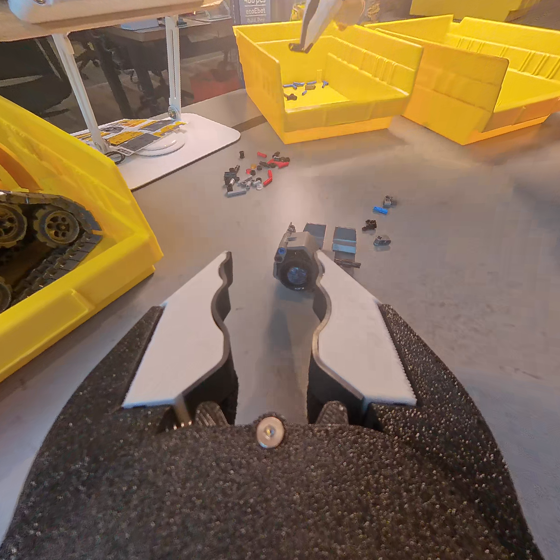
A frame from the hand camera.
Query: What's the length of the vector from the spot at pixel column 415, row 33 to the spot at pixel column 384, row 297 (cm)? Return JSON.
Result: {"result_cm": 59.3}
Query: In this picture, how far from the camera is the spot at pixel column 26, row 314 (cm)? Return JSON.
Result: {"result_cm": 14.6}
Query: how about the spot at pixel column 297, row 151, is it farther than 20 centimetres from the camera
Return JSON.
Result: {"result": true}
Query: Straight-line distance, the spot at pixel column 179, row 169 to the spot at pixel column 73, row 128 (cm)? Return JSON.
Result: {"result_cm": 230.1}
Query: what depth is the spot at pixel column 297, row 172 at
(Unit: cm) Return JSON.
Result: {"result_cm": 33.7}
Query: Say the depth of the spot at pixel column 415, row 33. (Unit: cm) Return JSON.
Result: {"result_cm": 47.7}
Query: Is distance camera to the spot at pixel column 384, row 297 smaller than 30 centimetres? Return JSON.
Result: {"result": true}
